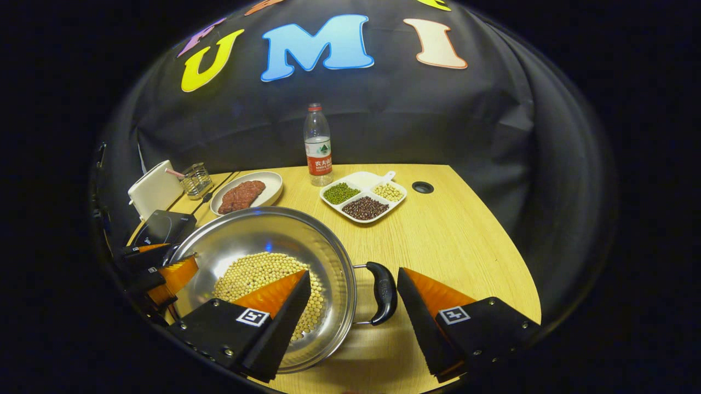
> Distance of the surface at (x=249, y=200) from the lens?
(A) 378 millimeters
(B) 791 millimeters
(A) 378 millimeters
> Distance of the surface at (x=431, y=317) from the lens?
(A) 281 millimeters
(B) 140 millimeters
(C) 70 millimeters
(C) 70 millimeters
> Distance of the surface at (x=437, y=211) from the lens?
(A) 1004 millimeters
(B) 191 millimeters
(C) 577 millimeters
(D) 332 millimeters
(D) 332 millimeters
> Distance of the surface at (x=442, y=173) from the lens?
(A) 943 millimeters
(B) 475 millimeters
(C) 3708 millimeters
(D) 1870 millimeters
(B) 475 millimeters
> Distance of the surface at (x=270, y=209) from the lens?
(A) 131 millimeters
(B) 241 millimeters
(C) 71 millimeters
(D) 443 millimeters
(B) 241 millimeters
> Distance of the surface at (x=254, y=171) from the lens?
(A) 294 millimeters
(B) 1084 millimeters
(C) 564 millimeters
(C) 564 millimeters
